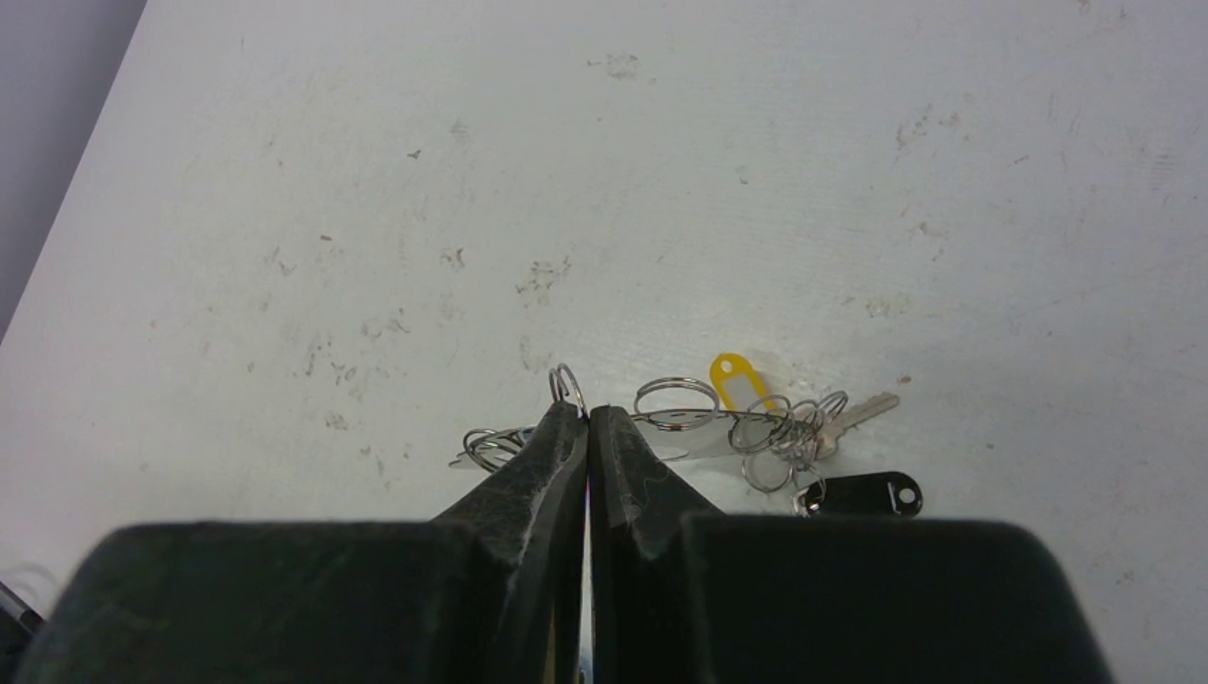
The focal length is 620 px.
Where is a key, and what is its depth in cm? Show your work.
Position in the image: (882, 402)
Edges: (817, 448), (890, 393)
Span in the image = √((890 - 817)² + (448 - 393)²) = 91 px
Real span ≈ 4.1 cm
Distance from the camera = focal length · real span / span in the image = 620 · 4.1 / 91 = 27.9 cm
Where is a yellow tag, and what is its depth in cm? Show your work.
Position in the image: (740, 388)
Edges: (722, 353), (750, 404)
Span in the image = √((750 - 722)² + (404 - 353)²) = 58 px
Real span ≈ 2.9 cm
Distance from the camera = focal length · real span / span in the image = 620 · 2.9 / 58 = 31.0 cm
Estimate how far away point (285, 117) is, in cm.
51.1
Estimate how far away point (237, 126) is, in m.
0.54
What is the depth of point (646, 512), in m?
0.08
